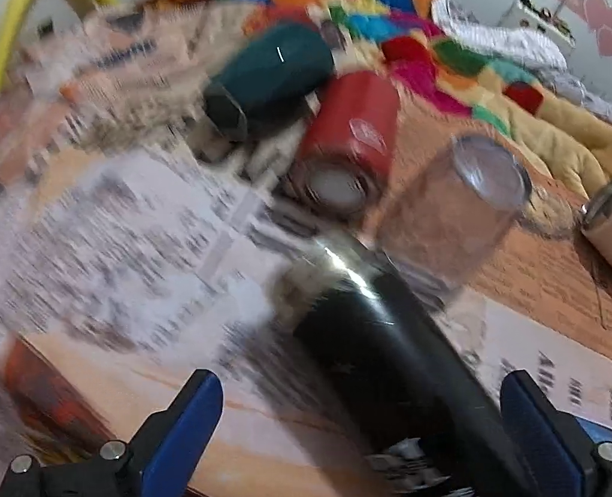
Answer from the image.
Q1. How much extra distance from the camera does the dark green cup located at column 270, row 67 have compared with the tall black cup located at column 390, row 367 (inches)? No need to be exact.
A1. ~4in

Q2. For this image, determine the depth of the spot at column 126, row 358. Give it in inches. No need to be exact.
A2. ~7in

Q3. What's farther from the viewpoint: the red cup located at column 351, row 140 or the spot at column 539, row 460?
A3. the red cup located at column 351, row 140

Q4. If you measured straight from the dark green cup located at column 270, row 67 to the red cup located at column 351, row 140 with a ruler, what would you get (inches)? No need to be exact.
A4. ~3in

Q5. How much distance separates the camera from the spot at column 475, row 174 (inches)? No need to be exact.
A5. ~7in

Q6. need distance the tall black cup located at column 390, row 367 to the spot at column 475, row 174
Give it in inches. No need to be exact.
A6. ~4in

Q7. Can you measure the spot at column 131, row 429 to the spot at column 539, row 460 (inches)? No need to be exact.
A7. ~7in

